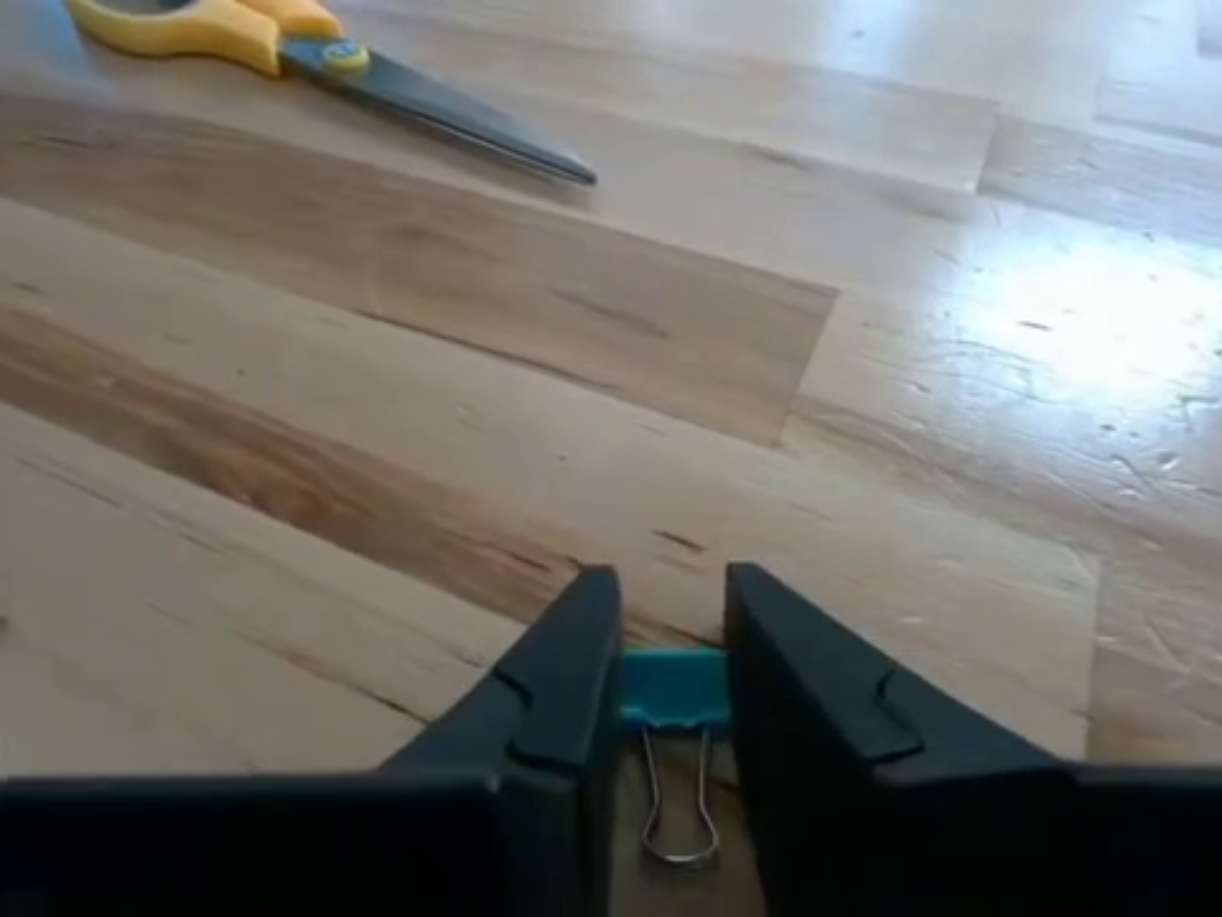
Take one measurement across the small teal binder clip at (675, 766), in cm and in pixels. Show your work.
Actual span ~ 2.4 cm
Opposite edges: (675, 650), (675, 864)
Span in the image = 864 - 650 = 214 px
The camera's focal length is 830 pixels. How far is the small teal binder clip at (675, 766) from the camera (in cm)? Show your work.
Depth = focal length * actual span / span in the image = 830 * 2.4 / 214 = 9.3 cm
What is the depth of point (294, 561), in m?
0.12
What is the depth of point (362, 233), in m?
0.17
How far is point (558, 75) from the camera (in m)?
0.21
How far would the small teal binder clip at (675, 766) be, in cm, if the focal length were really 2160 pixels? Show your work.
Depth = focal length * actual span / span in the image = 2160 * 2.4 / 214 = 24.2 cm
